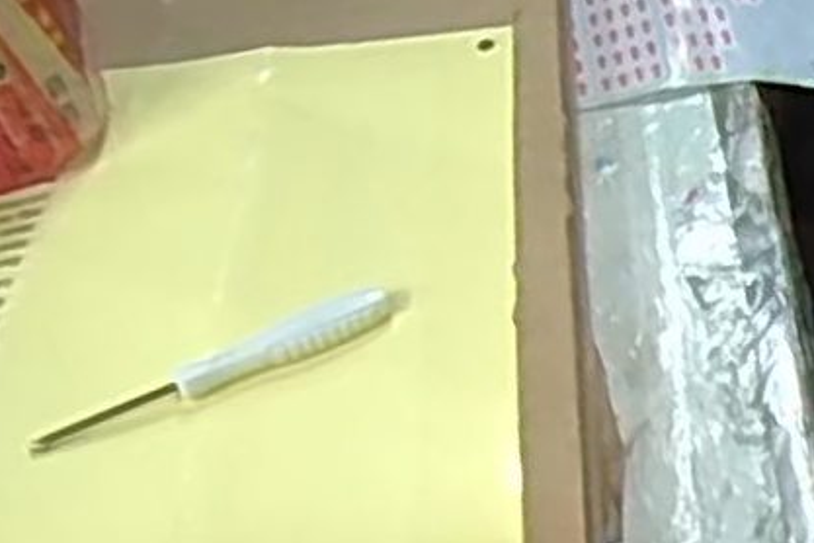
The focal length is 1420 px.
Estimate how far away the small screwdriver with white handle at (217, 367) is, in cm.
32.7
